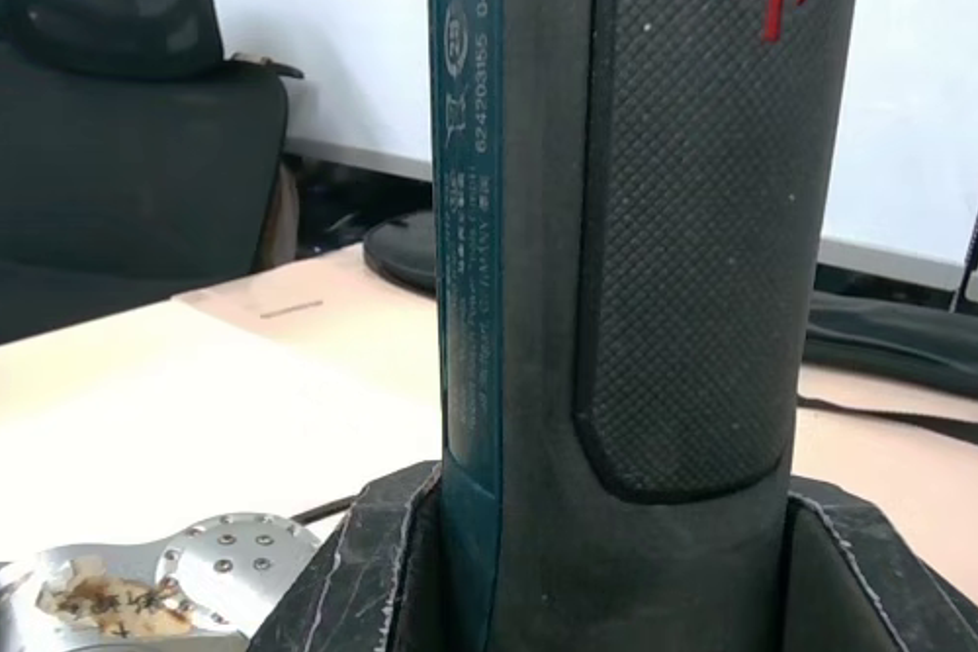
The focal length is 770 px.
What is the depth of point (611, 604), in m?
0.069
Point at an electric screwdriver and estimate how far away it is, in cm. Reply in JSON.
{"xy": [640, 87], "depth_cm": 5.8}
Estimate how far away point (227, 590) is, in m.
0.222
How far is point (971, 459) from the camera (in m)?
0.488
